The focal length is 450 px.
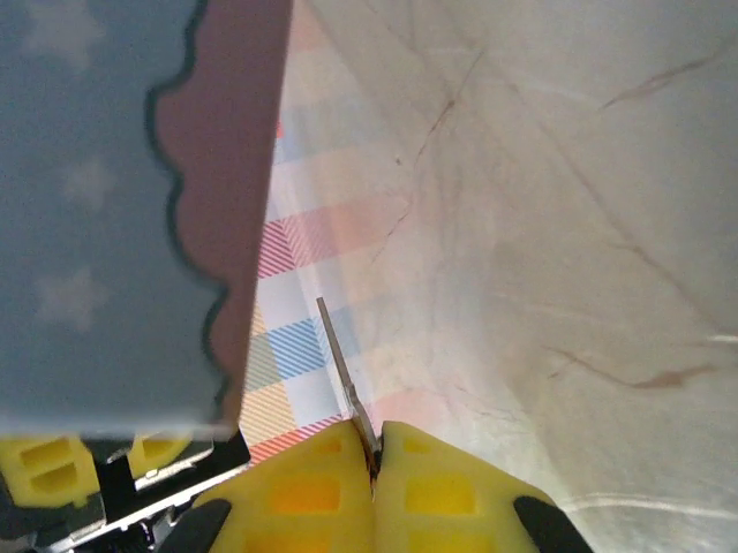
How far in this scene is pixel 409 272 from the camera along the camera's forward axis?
13.2 cm

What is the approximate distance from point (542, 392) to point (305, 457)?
0.04 meters

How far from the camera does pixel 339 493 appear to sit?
0.07 meters

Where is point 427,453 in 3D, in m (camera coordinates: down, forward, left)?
(0.029, 0.076, -0.011)

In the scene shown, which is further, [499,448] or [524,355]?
[499,448]

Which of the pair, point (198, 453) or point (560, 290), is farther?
point (198, 453)

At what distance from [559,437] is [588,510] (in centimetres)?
1.3

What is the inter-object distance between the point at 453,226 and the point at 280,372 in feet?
2.16

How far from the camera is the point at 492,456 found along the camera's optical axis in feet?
0.37

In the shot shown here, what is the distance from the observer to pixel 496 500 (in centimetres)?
6.3

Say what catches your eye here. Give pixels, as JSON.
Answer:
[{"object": "key", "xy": [343, 366]}, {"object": "tin", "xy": [105, 230]}]

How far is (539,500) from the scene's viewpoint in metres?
0.06

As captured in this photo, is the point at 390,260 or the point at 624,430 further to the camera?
the point at 390,260

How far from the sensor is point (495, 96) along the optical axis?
6.5 cm

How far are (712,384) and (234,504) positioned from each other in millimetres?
60

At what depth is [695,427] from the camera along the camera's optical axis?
0.160 ft

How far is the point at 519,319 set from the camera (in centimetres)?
7.9

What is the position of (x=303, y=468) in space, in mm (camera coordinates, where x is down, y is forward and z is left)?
(30, 72, 10)
